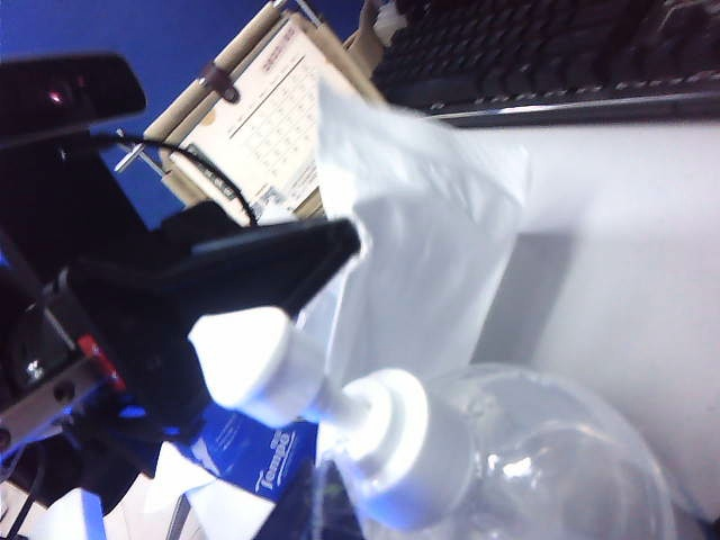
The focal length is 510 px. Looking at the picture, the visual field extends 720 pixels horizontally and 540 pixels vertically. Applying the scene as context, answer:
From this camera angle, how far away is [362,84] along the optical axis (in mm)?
444

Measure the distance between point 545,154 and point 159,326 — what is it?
0.849ft

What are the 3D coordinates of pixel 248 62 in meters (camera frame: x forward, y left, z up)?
(0.440, 0.101, 0.176)

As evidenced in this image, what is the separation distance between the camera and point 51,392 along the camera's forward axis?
14.9 centimetres

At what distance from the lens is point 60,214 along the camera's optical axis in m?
0.178

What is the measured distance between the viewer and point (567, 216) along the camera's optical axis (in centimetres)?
28.5

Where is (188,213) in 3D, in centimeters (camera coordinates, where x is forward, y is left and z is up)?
(19.1, 6.6, 2.1)

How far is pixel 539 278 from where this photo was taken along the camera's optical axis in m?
0.272

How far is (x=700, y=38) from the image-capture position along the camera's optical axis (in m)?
0.239

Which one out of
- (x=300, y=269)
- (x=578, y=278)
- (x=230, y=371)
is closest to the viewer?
(x=230, y=371)

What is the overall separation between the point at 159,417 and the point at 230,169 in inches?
13.47

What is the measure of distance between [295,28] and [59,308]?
0.353 meters

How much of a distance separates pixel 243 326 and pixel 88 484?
120.0cm

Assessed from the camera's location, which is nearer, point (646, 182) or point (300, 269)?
point (300, 269)

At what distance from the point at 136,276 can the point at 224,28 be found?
59.6 cm

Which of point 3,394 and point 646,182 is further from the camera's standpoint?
point 646,182

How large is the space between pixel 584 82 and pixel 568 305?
0.133 m

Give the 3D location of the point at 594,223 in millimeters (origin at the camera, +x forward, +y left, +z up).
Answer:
(270, -120, 24)

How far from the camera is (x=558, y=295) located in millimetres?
257

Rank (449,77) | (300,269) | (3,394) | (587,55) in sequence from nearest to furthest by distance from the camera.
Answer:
(300,269) < (3,394) < (587,55) < (449,77)

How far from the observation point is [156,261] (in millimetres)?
160

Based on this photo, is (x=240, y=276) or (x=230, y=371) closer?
(x=230, y=371)

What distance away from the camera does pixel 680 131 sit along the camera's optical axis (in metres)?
0.269
